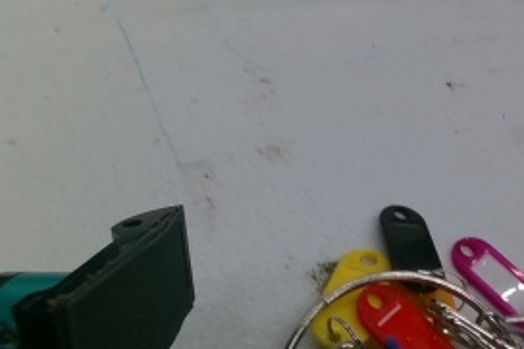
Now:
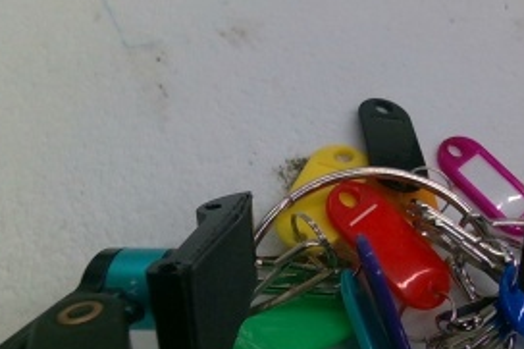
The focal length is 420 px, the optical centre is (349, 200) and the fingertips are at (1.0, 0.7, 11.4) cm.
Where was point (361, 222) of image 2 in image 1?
[388, 322]
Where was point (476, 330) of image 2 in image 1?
out of view
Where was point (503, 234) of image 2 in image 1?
[517, 329]
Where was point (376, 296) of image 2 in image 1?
out of view
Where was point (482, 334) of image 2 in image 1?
out of view
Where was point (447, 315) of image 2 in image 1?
out of view
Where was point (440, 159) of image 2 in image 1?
[454, 258]
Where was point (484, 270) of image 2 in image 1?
out of view
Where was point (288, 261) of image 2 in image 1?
out of view
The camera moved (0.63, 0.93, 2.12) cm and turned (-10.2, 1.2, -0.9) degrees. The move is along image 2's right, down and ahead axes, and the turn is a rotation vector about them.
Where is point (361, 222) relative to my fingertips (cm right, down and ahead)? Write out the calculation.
Match in image 1: (388, 322)
Lens distortion: small
With the camera's turn undone = (388, 322) rotated by (10.2, -1.2, 0.9) degrees = (377, 244)
Shift in y = 244 - 222 = 22 px
Pixels from centre = 244 - 200 = 44 px
Depth = (focal length * move down - pixels from centre * move ahead) / shift = (420 * 0.93 - 44 * 2.12) / 22 = (390.6 - 93.28) / 22 = 297.32 / 22 = 13.5 cm
Right of the camera = (x - centre x) * depth / focal length = (361 - 349) * 13.5 / 420 = 0.4 cm
Down from the camera = (y - centre y) * depth / focal length = (222 - 200) * 13.5 / 420 = 0.7 cm
Offset = (right, down, depth) - fingertips = (0.4, 0.7, 13.5) - (1.0, 0.7, 11.4) = (-0.6, 0.0, 2.1) cm
If I closed now, would that point be between the fingertips? no
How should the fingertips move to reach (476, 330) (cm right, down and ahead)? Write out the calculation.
Match in image 1: out of view, so can't triangulate
Depth by eye ≈ 12.1 cm
Right of the camera = (x - centre x) * depth / focal length = (476 - 349) * 12.1 / 420 = 3.7 cm
Down from the camera = (y - centre y) * depth / focal length = (330 - 200) * 12.1 / 420 = 3.7 cm
Offset = (right, down, depth) - fingertips = (3.7, 3.7, 12.1) - (1.0, 0.7, 11.4) = (2.7, 3.0, 0.7) cm
If I closed now, would that point be between the fingertips? no
